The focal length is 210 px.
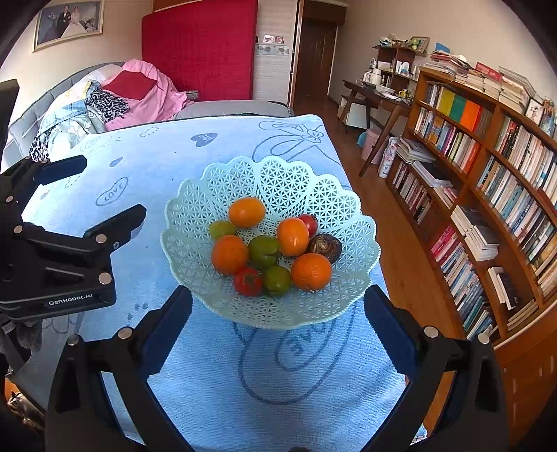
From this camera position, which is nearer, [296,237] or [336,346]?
[336,346]

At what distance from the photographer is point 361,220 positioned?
0.230m

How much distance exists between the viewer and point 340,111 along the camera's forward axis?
2.626 meters

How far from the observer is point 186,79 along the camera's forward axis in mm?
2332

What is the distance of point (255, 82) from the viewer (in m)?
2.695

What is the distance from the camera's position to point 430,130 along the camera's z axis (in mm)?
1141

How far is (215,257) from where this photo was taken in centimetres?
19.3

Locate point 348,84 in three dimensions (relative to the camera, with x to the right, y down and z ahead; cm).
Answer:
(84.8, -167.8, 198.2)

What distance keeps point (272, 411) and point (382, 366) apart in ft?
0.356

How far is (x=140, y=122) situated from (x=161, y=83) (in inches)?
31.23

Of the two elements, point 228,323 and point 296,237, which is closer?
point 228,323

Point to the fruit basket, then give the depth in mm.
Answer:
[195,257], 191 mm

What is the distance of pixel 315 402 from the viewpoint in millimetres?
133

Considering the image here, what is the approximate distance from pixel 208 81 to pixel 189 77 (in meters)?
0.305

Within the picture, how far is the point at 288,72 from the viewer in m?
2.679

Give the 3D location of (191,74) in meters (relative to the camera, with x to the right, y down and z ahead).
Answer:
(-1.194, -2.183, 2.301)

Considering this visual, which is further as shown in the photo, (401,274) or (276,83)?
(276,83)

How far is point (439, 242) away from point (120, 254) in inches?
60.13
